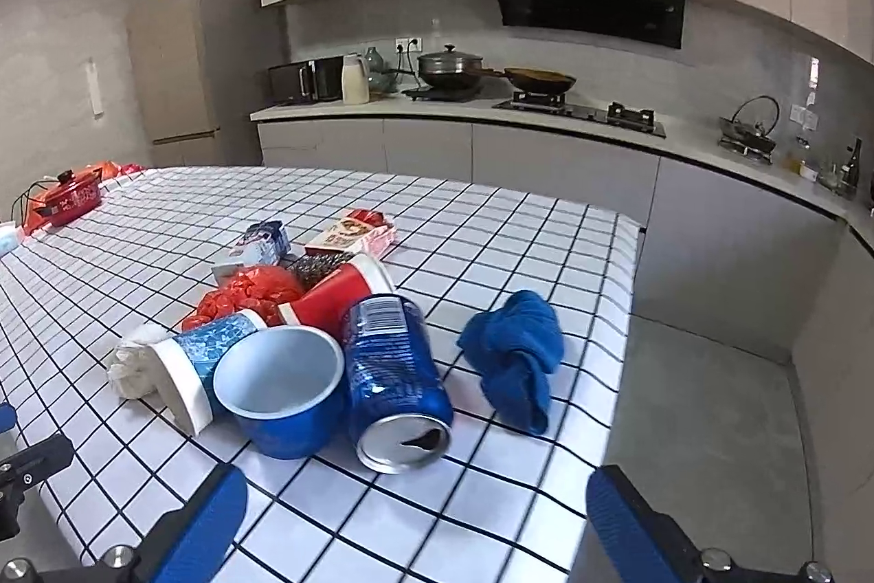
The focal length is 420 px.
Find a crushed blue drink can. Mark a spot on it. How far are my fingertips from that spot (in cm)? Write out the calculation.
Where the fingertips would meet: pixel (418, 464), depth: about 12.9 cm
Crushed blue drink can: pixel (398, 383), depth: about 22.7 cm
Forward = object depth - fingertip depth = 22.7 - 12.9 = 9.8 cm
Right of the fingertips: about -1.0 cm
Down from the fingertips: about -1.8 cm
Distance = sqrt(forward^2 + right^2 + down^2) = sqrt(9.8^2 + (-1.0)^2 + (-1.8)^2) = 10.0 cm
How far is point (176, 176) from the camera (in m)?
0.88
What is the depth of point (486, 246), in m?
0.47
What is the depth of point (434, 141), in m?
1.69
